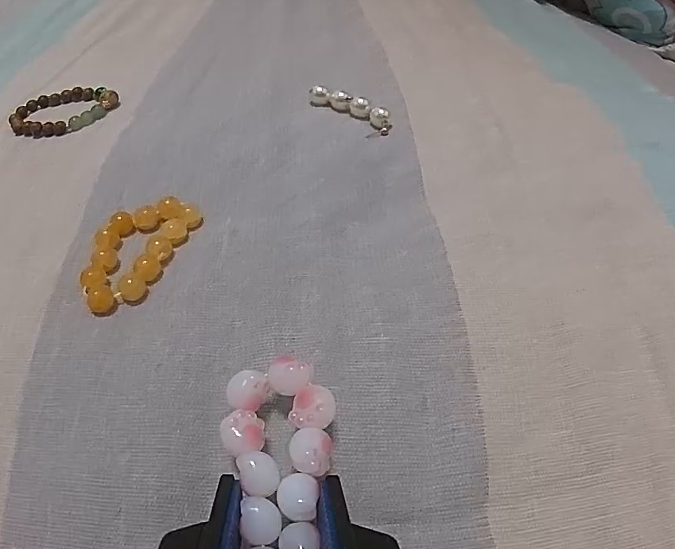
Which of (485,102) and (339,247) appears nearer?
(339,247)

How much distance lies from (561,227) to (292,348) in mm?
137

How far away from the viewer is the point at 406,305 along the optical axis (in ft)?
0.555

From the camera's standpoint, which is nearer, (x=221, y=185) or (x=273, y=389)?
(x=273, y=389)

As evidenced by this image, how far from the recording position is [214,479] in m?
0.122

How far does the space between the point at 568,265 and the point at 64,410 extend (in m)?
0.198

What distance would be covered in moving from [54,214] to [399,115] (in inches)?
7.10

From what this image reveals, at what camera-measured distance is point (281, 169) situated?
0.215m

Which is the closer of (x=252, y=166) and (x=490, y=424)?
(x=490, y=424)

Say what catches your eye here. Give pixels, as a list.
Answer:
- pink-and-white bead bracelet (281, 490)
- yellow bead bracelet (139, 255)

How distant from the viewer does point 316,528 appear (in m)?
0.107

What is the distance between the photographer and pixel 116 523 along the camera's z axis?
0.111 metres

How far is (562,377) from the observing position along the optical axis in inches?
6.11

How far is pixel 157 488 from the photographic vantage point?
11.9 cm

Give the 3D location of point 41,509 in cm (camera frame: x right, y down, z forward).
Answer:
(-8.5, 6.4, 10.9)

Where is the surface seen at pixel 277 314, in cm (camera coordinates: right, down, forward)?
(-2.0, 1.3, 16.2)

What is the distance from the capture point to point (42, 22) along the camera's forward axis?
0.435 metres

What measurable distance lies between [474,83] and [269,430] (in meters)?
0.271
